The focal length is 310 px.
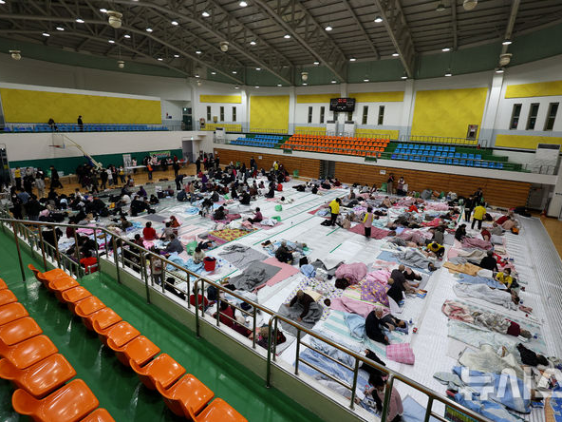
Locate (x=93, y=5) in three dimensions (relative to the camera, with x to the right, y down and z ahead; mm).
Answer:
(-12290, -13480, 20132)

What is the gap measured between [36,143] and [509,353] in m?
27.4

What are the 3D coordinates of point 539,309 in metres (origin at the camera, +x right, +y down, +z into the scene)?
(7.00, 2.66, 8.24)

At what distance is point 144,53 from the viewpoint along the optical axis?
27790mm

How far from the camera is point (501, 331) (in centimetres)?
720

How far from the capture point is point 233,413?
3283mm

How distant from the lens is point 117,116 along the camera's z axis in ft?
89.4

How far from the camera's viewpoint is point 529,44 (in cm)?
1860

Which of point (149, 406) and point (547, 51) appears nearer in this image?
point (149, 406)

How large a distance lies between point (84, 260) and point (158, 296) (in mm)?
3772

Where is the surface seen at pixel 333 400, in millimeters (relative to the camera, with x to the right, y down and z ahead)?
(634, 2274, 3664)

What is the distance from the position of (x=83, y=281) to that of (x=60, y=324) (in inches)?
58.2

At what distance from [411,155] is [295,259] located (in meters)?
16.1

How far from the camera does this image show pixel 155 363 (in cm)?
393

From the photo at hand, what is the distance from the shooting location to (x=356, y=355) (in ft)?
10.7

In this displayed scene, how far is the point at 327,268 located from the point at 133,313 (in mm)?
6335

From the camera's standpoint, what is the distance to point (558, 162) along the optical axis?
661 inches

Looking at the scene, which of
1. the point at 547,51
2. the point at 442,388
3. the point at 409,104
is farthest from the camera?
the point at 409,104

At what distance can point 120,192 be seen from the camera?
1971cm

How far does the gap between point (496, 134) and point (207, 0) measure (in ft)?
69.3

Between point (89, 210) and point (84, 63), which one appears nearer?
point (89, 210)

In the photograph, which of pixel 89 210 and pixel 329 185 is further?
pixel 329 185

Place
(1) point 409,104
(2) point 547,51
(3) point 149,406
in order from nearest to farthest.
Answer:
1. (3) point 149,406
2. (2) point 547,51
3. (1) point 409,104
